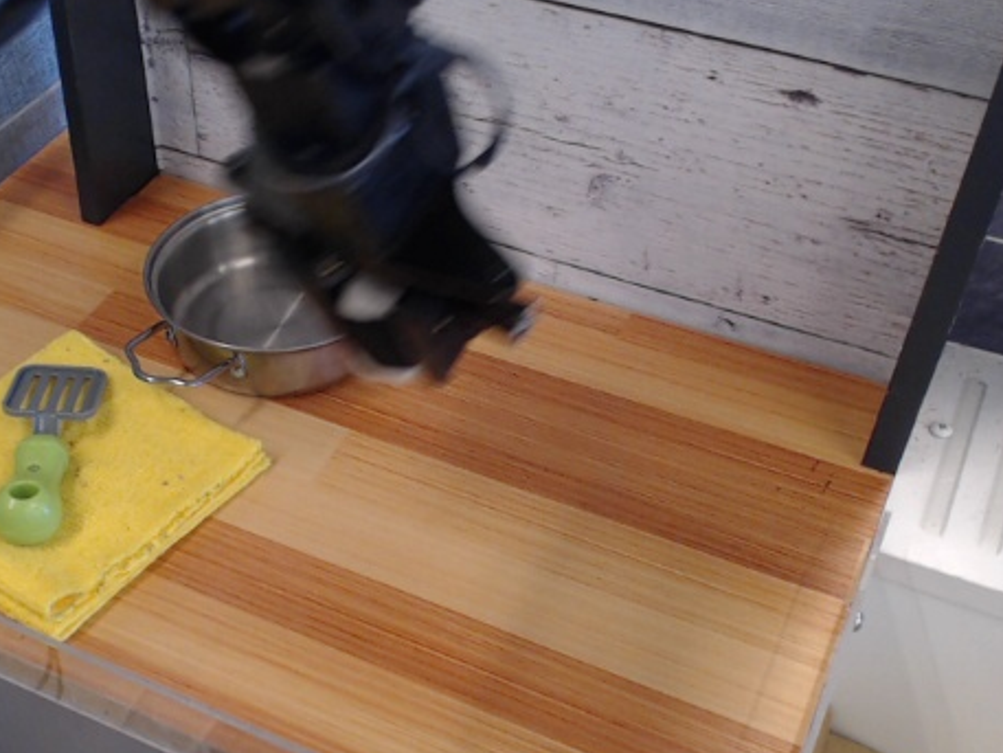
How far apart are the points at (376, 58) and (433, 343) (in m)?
0.101
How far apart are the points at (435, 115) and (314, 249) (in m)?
0.060
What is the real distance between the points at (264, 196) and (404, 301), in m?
0.053
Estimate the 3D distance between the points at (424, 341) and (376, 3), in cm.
11.3
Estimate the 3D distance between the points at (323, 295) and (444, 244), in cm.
5.8
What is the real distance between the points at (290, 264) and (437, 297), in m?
0.053
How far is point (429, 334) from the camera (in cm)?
39.4
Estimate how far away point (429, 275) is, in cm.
37.2
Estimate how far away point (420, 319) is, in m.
0.387
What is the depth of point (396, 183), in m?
0.365
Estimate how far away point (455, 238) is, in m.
0.373
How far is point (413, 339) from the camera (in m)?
0.404
